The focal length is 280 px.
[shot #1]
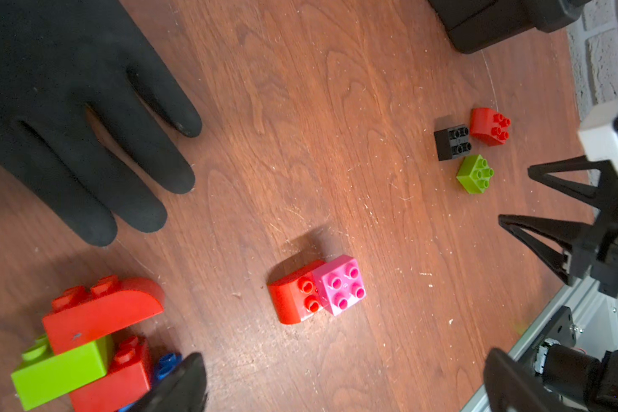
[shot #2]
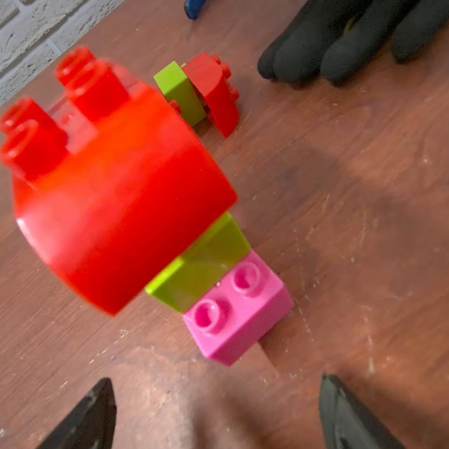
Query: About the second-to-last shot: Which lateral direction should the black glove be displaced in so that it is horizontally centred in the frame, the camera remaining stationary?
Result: Right
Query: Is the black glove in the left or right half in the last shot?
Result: Right
